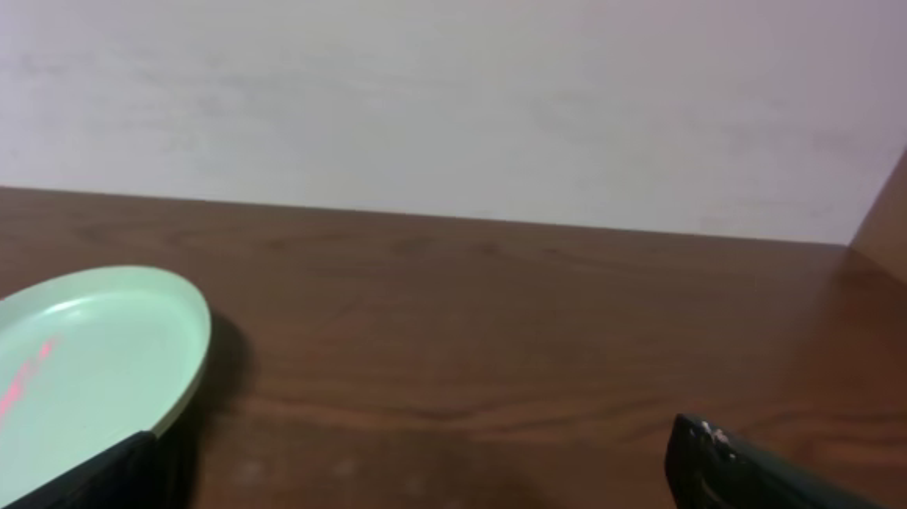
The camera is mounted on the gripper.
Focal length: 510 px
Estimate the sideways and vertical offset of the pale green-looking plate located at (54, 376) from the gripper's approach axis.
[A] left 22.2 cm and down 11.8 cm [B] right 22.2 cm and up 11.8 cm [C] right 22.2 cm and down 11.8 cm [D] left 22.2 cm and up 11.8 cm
[A]
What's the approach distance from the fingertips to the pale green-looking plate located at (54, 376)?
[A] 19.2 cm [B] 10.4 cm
[A]
